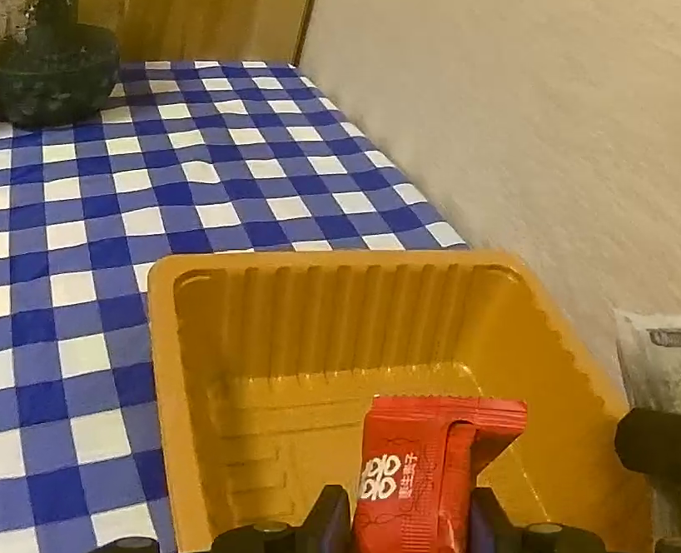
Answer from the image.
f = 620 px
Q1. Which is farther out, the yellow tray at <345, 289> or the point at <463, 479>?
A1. the yellow tray at <345, 289>

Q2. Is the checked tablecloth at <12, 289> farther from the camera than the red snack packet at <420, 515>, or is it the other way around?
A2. The checked tablecloth sits farther back.

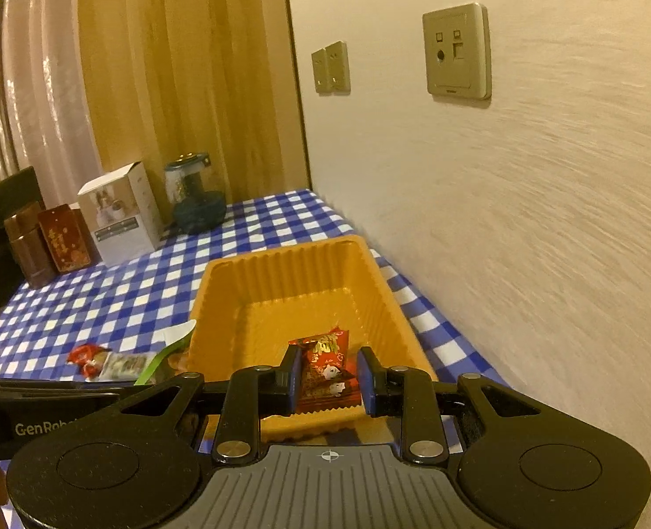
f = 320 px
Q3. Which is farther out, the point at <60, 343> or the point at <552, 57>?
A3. the point at <60, 343>

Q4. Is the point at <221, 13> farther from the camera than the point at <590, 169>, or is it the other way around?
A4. The point at <221, 13> sits farther back.

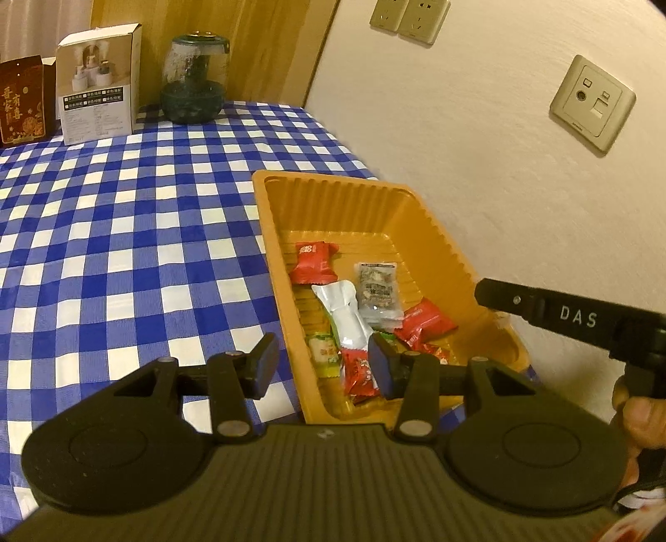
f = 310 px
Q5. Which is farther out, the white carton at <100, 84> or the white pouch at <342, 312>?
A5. the white carton

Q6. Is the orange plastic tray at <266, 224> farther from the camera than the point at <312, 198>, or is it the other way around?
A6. The point at <312, 198> sits farther back.

